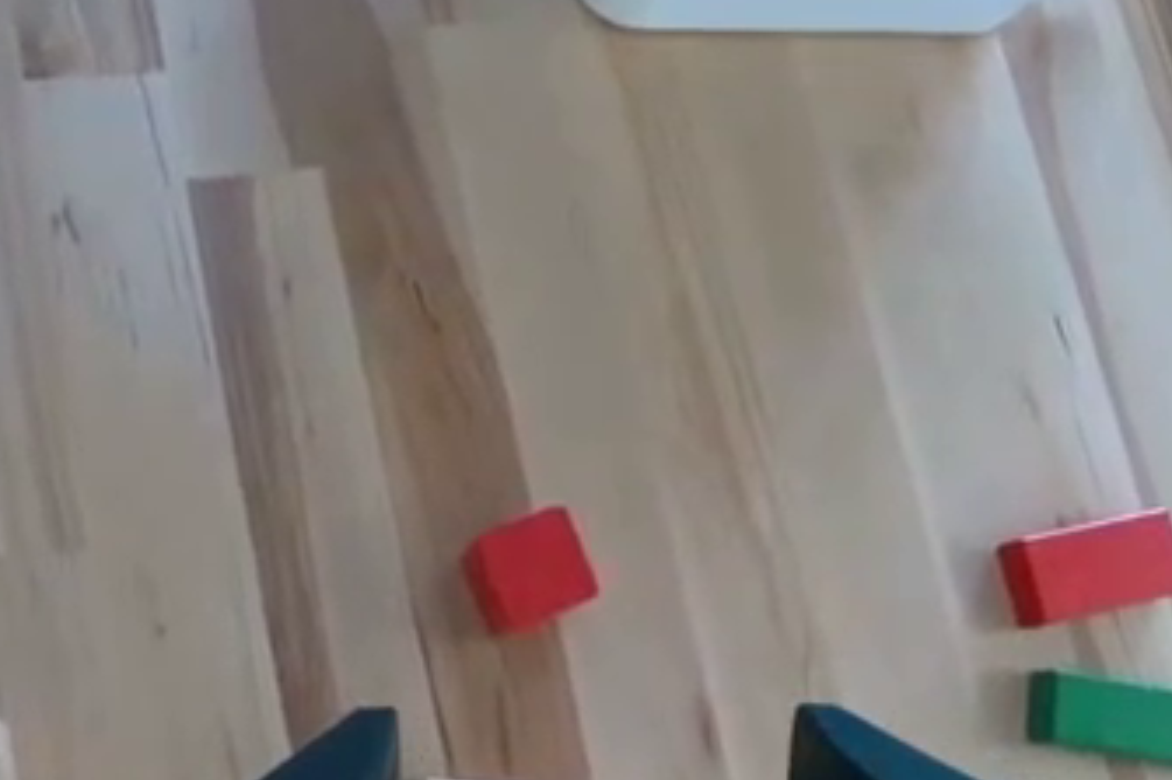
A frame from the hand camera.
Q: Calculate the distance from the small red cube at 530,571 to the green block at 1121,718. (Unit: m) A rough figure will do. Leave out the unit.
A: 0.21
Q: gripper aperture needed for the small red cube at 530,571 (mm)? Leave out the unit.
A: 34
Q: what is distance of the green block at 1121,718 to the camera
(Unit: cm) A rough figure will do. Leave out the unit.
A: 38
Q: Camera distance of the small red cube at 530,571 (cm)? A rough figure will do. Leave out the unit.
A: 33
